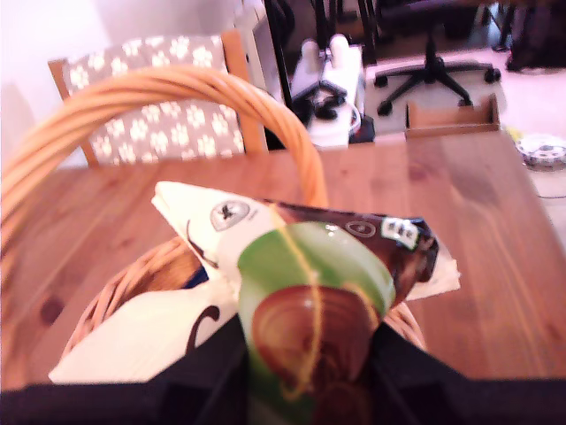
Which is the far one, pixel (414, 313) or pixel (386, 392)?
Pixel (414, 313)
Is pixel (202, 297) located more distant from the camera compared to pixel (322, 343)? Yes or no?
Yes
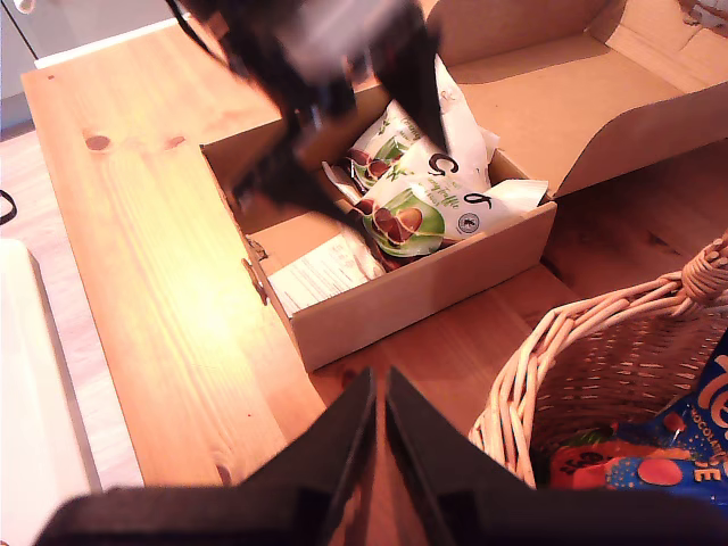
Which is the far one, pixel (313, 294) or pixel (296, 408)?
Pixel (313, 294)
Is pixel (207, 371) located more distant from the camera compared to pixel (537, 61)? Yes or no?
No
